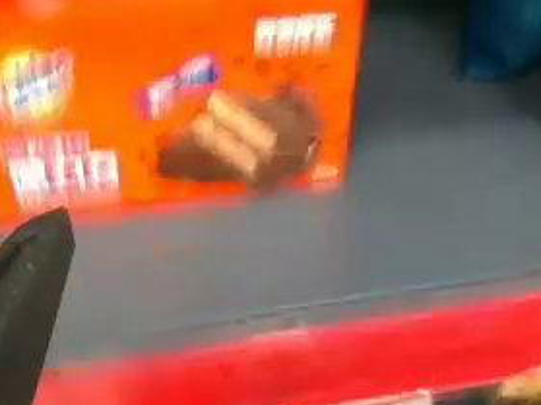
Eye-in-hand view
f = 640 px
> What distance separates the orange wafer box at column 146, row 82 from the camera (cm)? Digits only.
29
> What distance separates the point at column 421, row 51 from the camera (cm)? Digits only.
46
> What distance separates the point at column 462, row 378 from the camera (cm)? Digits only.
28
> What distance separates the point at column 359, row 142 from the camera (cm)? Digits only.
37
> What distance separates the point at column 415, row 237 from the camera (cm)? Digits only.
31
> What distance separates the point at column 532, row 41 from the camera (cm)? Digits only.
41
